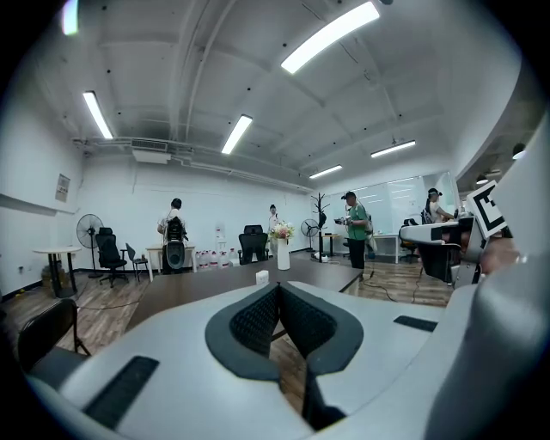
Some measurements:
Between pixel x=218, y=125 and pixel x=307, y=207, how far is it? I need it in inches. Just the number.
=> 179.9
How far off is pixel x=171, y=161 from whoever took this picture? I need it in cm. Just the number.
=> 273.2
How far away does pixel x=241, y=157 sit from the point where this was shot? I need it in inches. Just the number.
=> 153.8
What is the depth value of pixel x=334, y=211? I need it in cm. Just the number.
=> 473.6
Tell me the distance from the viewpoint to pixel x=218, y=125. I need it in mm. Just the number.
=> 2533
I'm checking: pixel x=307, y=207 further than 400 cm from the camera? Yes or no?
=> yes
